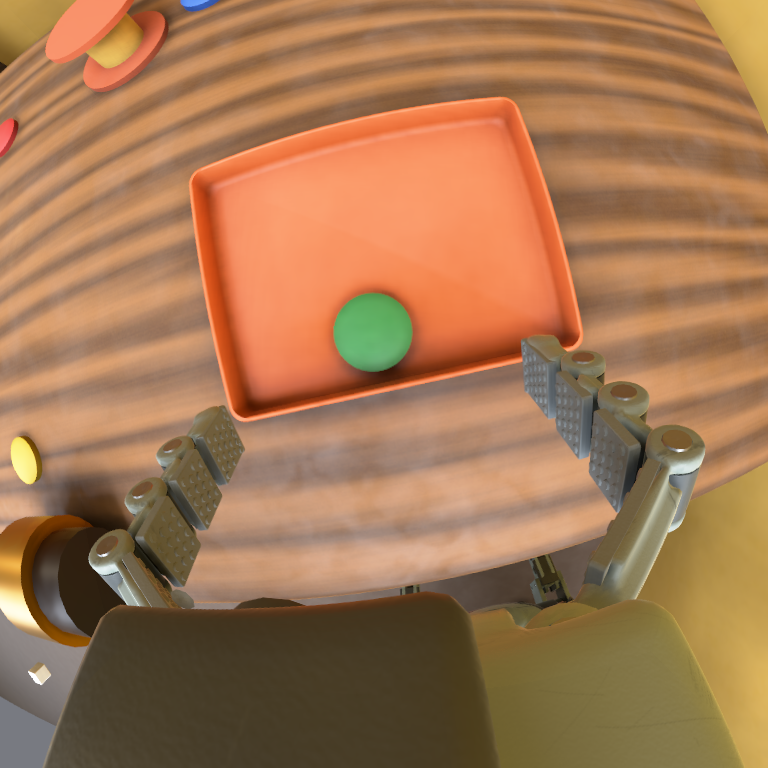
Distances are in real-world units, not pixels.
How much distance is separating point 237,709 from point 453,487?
0.835 ft

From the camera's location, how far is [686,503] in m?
0.07

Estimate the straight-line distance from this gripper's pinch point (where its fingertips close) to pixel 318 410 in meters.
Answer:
0.12

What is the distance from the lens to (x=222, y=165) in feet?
0.71

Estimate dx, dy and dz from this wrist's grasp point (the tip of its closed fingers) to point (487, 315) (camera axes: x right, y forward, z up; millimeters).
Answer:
(69, 92, 48)

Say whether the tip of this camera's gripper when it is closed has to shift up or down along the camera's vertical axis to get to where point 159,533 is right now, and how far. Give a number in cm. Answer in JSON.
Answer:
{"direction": "down", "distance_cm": 3.6}

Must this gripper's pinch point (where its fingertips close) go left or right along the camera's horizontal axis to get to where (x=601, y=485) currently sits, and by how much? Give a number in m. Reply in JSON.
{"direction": "right", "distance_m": 0.063}

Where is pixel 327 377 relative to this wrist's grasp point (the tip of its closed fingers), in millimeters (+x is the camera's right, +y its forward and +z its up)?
(-32, 101, 9)

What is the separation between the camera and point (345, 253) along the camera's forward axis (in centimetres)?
24.1

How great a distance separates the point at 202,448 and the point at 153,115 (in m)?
0.30

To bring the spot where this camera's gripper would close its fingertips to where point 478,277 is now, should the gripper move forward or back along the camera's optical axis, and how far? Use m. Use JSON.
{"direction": "forward", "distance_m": 0.090}

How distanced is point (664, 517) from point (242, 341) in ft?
0.81

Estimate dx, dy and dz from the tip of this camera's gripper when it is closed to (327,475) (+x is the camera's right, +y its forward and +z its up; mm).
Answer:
(-35, 113, -57)

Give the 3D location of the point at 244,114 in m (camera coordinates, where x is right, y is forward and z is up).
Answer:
(-0.104, 0.236, 0.202)

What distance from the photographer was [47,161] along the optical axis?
9.59 inches

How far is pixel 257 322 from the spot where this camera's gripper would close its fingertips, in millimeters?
135

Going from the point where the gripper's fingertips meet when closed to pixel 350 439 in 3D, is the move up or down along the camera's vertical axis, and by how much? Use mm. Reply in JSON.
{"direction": "down", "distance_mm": 32}

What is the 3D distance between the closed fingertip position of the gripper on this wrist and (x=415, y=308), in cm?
11.0

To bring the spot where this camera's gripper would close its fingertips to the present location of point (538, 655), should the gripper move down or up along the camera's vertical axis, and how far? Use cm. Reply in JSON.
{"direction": "down", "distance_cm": 2.4}

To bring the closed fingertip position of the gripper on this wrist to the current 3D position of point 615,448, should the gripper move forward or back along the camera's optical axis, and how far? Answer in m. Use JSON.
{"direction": "back", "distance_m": 0.067}
